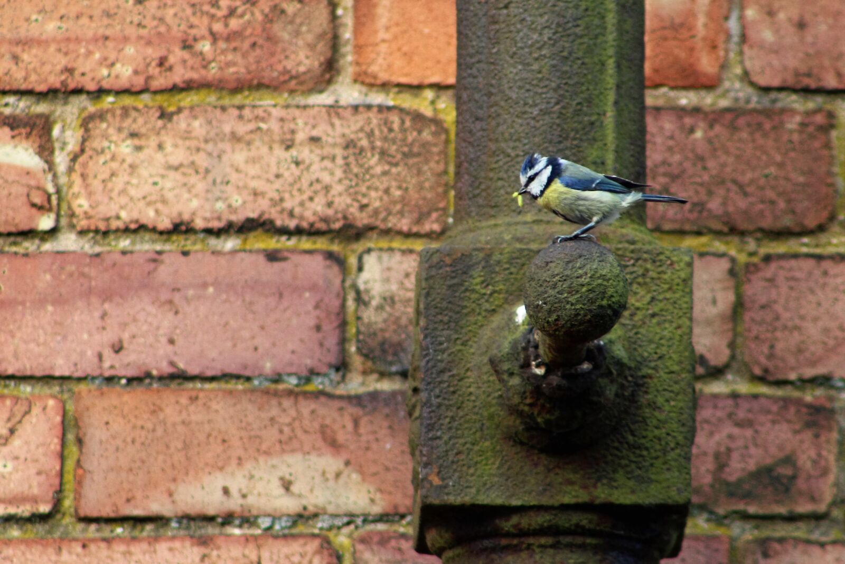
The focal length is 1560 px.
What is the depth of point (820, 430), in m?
1.001
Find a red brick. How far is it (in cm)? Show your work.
Location: (260, 169)
Opposite edges: (74, 169), (444, 169)
Span in pixels = 444 - 74 = 370 px
Real span ~ 24.8 cm
Depth = focal length * real span / span in pixels = 1560 * 24.8 / 370 = 104.6 cm
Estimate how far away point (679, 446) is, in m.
0.803
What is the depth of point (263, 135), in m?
1.048
